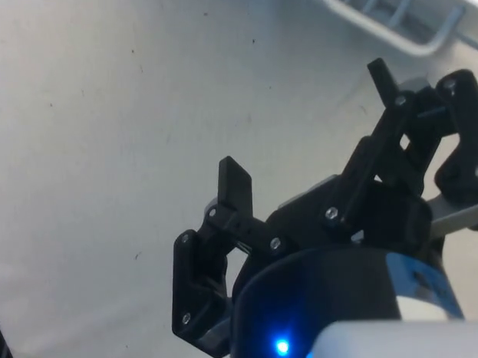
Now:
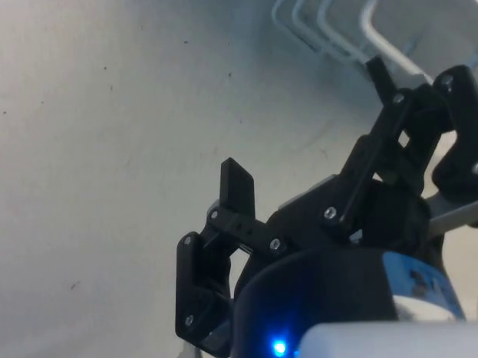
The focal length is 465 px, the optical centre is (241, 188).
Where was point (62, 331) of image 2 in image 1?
[129, 296]
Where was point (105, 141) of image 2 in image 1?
[143, 120]
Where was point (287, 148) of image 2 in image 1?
[321, 110]
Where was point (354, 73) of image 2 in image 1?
[386, 23]
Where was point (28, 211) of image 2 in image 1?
[84, 191]
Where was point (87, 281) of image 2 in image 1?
[144, 251]
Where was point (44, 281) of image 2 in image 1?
[107, 252]
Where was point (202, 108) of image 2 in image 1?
[230, 79]
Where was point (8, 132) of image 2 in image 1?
[56, 120]
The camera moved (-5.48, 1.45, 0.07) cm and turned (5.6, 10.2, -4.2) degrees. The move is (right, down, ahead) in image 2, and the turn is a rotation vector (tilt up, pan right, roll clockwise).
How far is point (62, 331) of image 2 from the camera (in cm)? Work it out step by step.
Same point in image 1: (129, 296)
Lens distortion: small
Without the rotation = (129, 296) rotated by (-5.6, -10.2, 4.2) degrees = (21, 341)
Shift in x = 21 − 62 = -41 px
Pixels from centre = 21 − 241 = -220 px
Depth = (focal length × move right − pixels from centre × move ahead) / shift = (465 × (-5.48) − (-220) × 0.07) / (-41) = (-2548.2 − (-15.4)) / (-41) = -2532.8 / (-41) = 61.8 cm
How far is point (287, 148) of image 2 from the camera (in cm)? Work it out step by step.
Same point in image 1: (321, 110)
Lens distortion: small
Without the rotation = (321, 110) rotated by (-5.6, -10.2, 4.2) degrees = (241, 160)
Shift in x = 241 − 287 = -46 px
Pixels from centre = 241 − 241 = 0 px
Depth = (focal length × move right − pixels from centre × move ahead) / shift = (465 × (-5.48) − 0 × 0.07) / (-46) = (-2548.2 − 0) / (-46) = -2548.2 / (-46) = 55.4 cm
